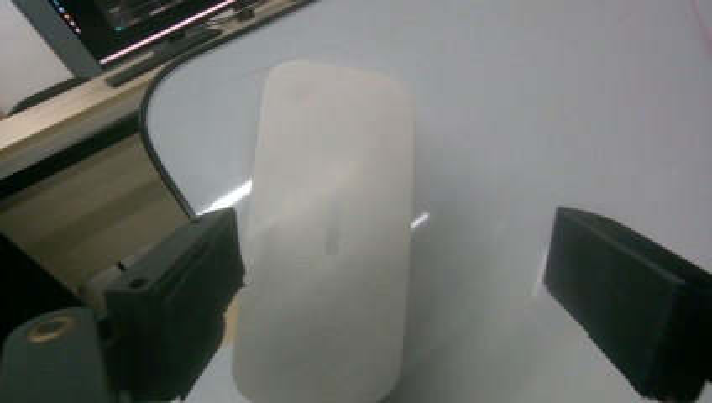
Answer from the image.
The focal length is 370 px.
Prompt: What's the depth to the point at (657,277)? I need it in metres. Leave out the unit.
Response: 0.064

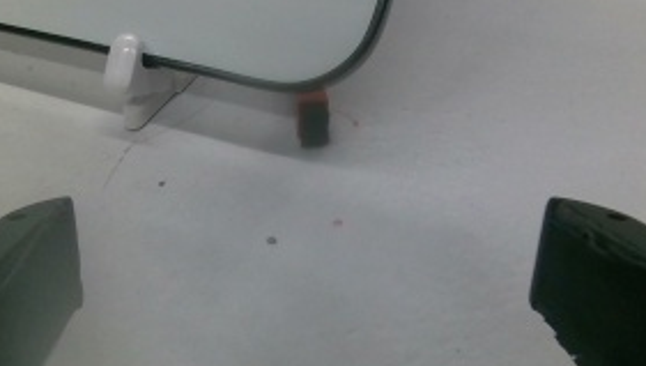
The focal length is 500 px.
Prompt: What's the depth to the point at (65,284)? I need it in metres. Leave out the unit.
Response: 0.080

